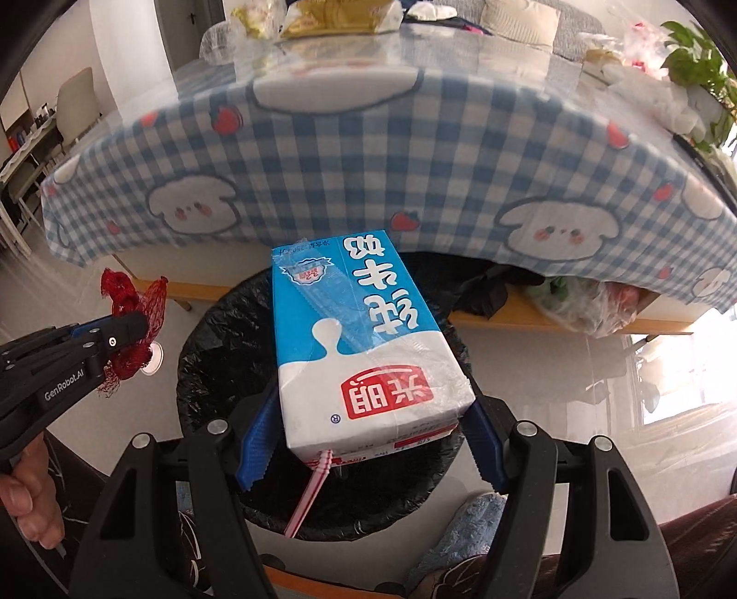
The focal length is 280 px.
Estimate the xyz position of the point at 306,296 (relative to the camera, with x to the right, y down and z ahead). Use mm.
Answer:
(-29, -2, 119)

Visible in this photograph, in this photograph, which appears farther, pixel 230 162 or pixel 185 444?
pixel 230 162

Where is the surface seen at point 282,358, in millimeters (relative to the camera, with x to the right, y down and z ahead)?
(-34, 21, 99)

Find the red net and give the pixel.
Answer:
(125, 294)

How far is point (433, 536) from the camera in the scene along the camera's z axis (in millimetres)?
349

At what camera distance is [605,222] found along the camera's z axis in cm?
17.8

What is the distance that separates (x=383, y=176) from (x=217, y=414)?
0.280 metres

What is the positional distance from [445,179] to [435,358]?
0.135 meters

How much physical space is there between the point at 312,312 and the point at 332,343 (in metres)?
0.018

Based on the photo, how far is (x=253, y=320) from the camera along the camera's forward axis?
304 mm

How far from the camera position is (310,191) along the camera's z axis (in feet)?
0.654

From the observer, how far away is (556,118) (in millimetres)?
122

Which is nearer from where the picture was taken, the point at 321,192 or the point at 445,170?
the point at 445,170

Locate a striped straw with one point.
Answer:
[308,492]

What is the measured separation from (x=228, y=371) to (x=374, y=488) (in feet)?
0.664

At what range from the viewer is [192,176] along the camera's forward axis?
18.4 centimetres

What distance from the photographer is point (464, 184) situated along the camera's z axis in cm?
18.2

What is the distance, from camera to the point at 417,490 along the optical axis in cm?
18.7

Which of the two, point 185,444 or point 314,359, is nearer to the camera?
point 185,444
